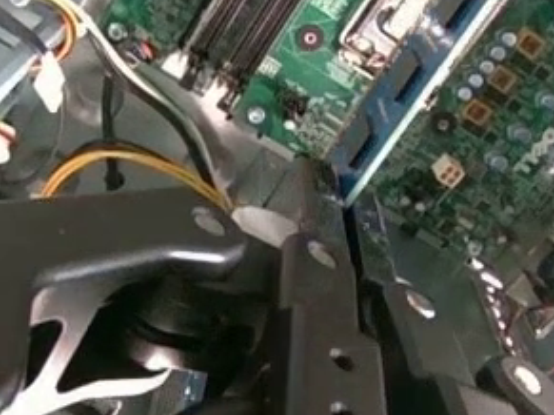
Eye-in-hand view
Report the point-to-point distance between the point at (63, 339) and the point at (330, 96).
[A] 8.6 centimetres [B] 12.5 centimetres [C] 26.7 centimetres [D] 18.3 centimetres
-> C
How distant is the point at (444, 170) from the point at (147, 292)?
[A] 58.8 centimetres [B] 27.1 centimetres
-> B
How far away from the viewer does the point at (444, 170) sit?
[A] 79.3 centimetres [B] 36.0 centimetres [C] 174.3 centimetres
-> B
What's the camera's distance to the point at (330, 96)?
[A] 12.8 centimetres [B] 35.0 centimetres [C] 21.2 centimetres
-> B
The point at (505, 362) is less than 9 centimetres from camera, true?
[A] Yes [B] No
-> B
